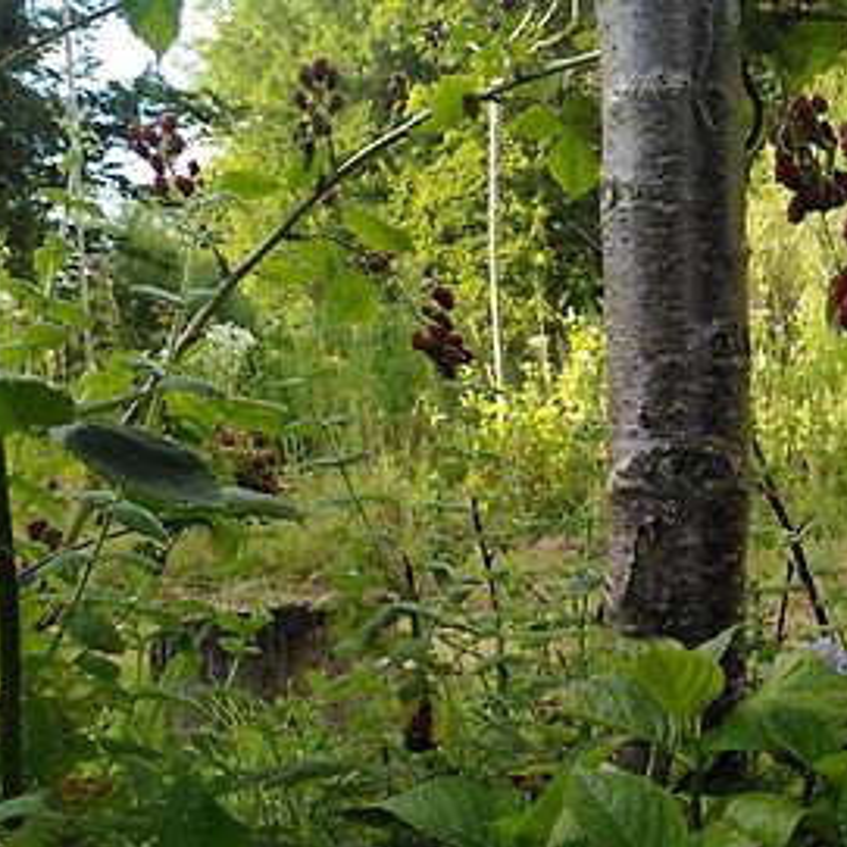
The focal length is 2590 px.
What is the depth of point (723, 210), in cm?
175.6
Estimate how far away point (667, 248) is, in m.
1.74
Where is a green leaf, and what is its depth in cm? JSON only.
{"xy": [142, 464], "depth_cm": 147.6}
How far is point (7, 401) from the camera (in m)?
1.42
